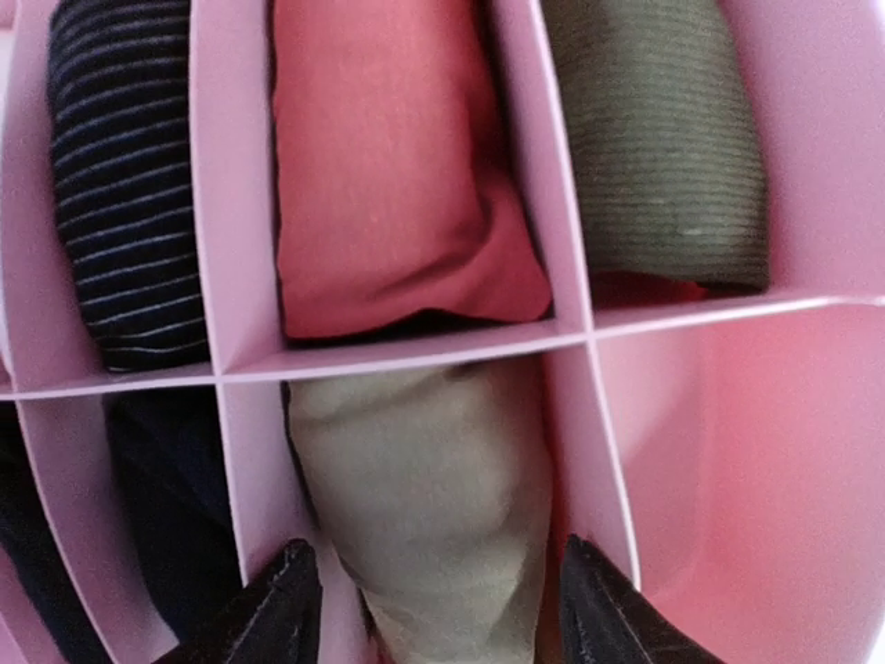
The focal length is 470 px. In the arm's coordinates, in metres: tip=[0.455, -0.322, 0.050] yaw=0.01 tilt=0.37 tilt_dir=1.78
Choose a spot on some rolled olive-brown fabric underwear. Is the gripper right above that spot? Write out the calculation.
Rolled olive-brown fabric underwear: at (427, 511)
Spot straight below the gripper: (440, 563)
Gap right in the image ~ -0.002 m
Gap up in the image ~ 0.015 m
Image right, in the arm's axes = (cos(yaw), sin(yaw)) = (cos(0.01), sin(0.01)) = (1.000, 0.010)
Image up, in the arm's axes = (-sin(yaw), cos(yaw)) = (-0.010, 1.000)
Move = gap right * image right + gap up * image up = -0.002 * (1.000, 0.010) + 0.015 * (-0.010, 1.000) = (-0.002, 0.015) m
Target = tip + move = (0.455, -0.322) + (-0.002, 0.015) = (0.453, -0.307) m
Distance to move = sqrt((-0.002)**2 + 0.015**2) = 0.015 m
Lined up (within 0.02 m)? 0.015 < 0.02, so yes
